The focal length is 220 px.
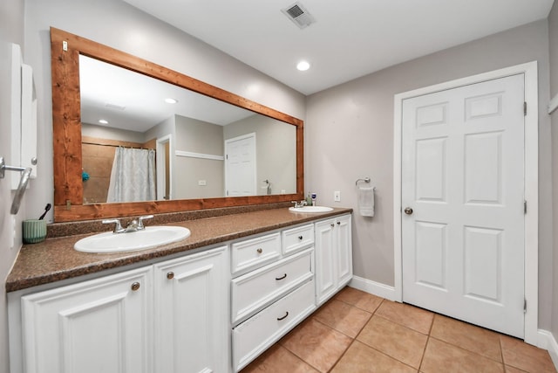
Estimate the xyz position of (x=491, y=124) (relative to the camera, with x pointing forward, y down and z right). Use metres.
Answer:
(1.69, -0.48, 1.64)

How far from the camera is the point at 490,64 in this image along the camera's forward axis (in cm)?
170

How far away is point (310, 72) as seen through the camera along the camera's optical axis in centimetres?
227

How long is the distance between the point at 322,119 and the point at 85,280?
99.2 inches

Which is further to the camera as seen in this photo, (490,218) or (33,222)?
(490,218)

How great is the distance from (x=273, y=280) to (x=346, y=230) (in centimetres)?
113

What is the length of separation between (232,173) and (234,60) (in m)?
1.03

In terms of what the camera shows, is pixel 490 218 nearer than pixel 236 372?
No

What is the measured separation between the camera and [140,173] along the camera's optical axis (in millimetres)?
1494

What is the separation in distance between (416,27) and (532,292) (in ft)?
6.83

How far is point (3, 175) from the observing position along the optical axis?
0.60m

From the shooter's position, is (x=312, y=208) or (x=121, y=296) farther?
(x=312, y=208)

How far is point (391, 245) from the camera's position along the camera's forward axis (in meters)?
2.17

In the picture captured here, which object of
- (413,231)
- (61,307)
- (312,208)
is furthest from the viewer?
(312,208)

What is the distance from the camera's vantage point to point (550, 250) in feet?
4.93

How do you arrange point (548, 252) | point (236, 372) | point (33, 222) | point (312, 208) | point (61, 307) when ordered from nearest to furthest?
point (61, 307), point (33, 222), point (236, 372), point (548, 252), point (312, 208)

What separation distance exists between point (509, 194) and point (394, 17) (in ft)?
5.06

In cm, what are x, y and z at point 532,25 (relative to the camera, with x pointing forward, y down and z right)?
(156, -114, 180)

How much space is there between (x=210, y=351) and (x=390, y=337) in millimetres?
1331

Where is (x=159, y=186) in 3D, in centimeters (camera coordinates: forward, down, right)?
(157, 0, -85)

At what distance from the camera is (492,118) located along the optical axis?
169 cm

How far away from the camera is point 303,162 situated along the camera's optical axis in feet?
9.17

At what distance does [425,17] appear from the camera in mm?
1532
